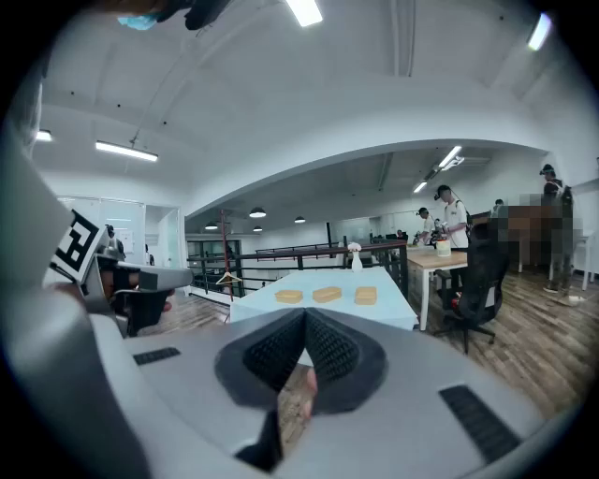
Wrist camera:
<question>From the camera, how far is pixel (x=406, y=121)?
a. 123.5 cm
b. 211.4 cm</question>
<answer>a</answer>
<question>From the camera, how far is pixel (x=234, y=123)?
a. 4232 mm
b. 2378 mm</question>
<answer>b</answer>
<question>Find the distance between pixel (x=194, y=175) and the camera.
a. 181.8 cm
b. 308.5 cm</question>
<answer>b</answer>
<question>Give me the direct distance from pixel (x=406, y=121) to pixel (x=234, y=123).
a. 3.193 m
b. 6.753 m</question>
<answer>a</answer>
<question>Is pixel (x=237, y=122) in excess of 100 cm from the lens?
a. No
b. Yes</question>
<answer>b</answer>
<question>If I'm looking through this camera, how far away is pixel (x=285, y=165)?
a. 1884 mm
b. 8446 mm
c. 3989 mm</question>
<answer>a</answer>
